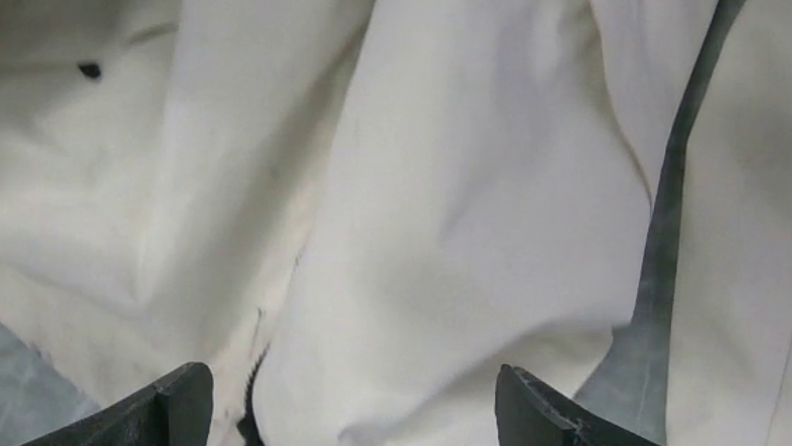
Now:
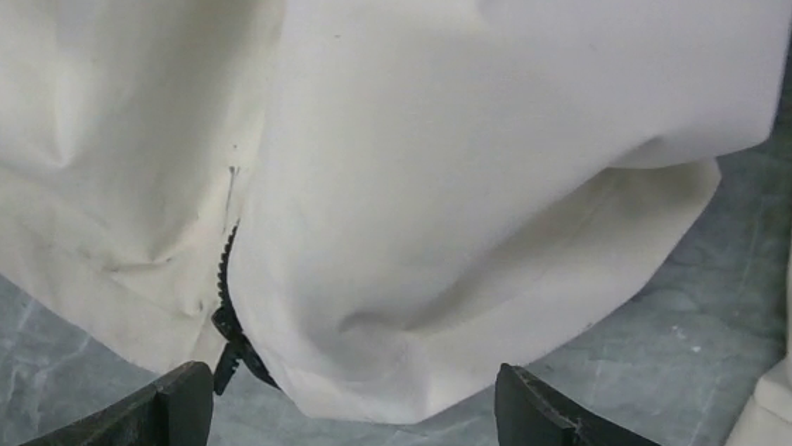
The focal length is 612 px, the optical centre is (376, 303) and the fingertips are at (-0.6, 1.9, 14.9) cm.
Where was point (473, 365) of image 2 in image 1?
out of view
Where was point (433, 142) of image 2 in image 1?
[407, 314]
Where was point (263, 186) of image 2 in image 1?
[290, 333]
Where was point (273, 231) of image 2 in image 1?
[291, 360]
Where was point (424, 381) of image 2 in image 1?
out of view
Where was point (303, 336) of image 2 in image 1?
[306, 438]
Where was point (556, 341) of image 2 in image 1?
out of view
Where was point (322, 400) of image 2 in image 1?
out of view
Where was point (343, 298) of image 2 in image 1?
[339, 409]
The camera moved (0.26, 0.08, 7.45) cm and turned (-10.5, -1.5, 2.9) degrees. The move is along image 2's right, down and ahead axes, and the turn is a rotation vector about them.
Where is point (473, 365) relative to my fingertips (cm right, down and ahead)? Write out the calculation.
Same point in image 1: out of view, so can't triangulate
Depth ≈ 19.3 cm
Right of the camera = (x − centre x) × depth ÷ focal length = (473 − 376) × 19.3 ÷ 612 = 3.1 cm
Down from the camera = (y − centre y) × depth ÷ focal length = (365 − 303) × 19.3 ÷ 612 = 2.0 cm
From the fingertips = (right, down, depth) − fingertips = (3.1, 2.0, 19.3) − (-0.6, 1.9, 14.9) = (3.7, 0.1, 4.4) cm
Between the fingers? no
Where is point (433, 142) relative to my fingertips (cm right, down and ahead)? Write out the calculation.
Same point in image 1: (407, 314)
Lens distortion: small
Without the rotation = (407, 314) rotated by (10.5, 1.5, -2.9) degrees = (421, 199)
Parallax in y = 199 − 142 = 57 px
Pixels from centre = 199 − 303 = -104 px
Depth = (focal length × move down − pixels from centre × move ahead) ÷ parallax = (612 × 0.08 − (-104) × 7.45) ÷ 57 = (48.96 − (-774.8)) ÷ 57 = 823.76 ÷ 57 = 14.5 cm
Right of the camera = (x − centre x) × depth ÷ focal length = (433 − 376) × 14.5 ÷ 612 = 1.4 cm
Down from the camera = (y − centre y) × depth ÷ focal length = (142 − 303) × 14.5 ÷ 612 = -3.8 cm
From the fingertips = (right, down, depth) − fingertips = (1.4, -3.8, 14.5) − (-0.6, 1.9, 14.9) = (2.0, -5.7, -0.4) cm
Between the fingers? no
